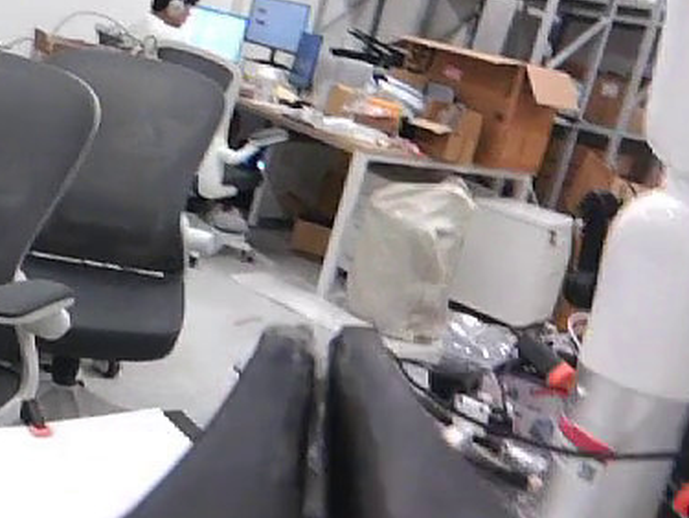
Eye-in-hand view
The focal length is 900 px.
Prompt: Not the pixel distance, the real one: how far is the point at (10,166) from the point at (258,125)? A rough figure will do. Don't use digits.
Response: three hundred ten centimetres

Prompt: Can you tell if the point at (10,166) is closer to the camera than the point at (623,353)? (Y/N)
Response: N

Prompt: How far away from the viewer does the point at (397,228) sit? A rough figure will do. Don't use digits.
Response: three hundred ninety-four centimetres

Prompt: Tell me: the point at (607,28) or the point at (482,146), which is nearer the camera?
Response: the point at (482,146)

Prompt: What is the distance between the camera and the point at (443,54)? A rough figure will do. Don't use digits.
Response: four hundred seventy centimetres

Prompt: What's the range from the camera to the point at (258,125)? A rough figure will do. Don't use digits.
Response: four hundred sixty-eight centimetres

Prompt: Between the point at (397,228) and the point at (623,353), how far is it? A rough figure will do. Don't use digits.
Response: three hundred twenty centimetres

